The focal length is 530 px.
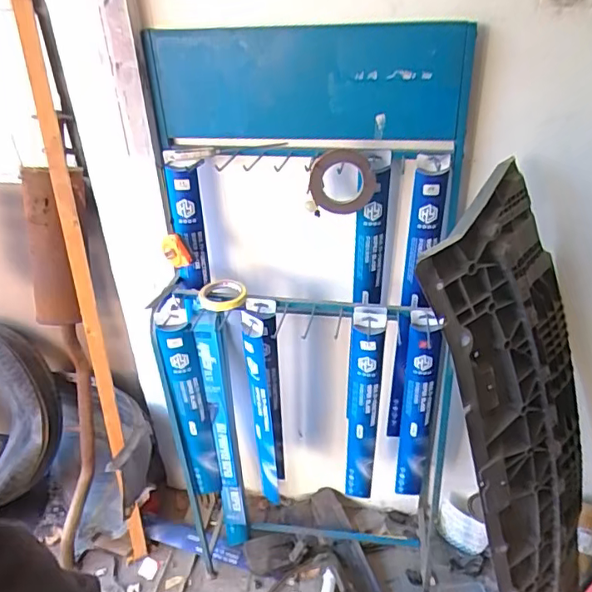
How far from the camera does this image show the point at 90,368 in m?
1.527

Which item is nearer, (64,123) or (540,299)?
(540,299)

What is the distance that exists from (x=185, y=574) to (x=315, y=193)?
45.03 inches

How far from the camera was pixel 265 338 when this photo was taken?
110.5 cm

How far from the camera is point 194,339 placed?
107.9 cm

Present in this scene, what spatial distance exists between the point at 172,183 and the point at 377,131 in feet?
1.353

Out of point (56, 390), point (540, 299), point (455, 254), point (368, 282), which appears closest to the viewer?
point (455, 254)

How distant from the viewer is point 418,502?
5.096 feet

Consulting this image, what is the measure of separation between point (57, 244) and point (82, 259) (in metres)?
0.082

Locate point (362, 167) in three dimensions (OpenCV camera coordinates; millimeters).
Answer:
(126, -245, 1019)

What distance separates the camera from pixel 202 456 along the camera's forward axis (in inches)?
49.57

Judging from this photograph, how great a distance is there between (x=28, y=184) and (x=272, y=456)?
0.839 metres

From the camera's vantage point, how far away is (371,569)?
1484 mm

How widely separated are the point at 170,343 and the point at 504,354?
2.136ft

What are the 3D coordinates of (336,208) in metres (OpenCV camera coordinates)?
(0.079, -0.172, 1.044)

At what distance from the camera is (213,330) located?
3.536ft

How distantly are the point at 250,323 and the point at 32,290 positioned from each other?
780mm

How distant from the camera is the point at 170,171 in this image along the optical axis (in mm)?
1037

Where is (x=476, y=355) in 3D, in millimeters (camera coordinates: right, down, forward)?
(344, 113, 1016)

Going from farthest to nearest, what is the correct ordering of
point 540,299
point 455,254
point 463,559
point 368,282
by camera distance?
1. point 463,559
2. point 368,282
3. point 540,299
4. point 455,254

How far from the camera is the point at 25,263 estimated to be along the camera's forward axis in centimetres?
142.9

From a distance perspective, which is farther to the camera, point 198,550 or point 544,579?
point 198,550

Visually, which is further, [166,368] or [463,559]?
[463,559]
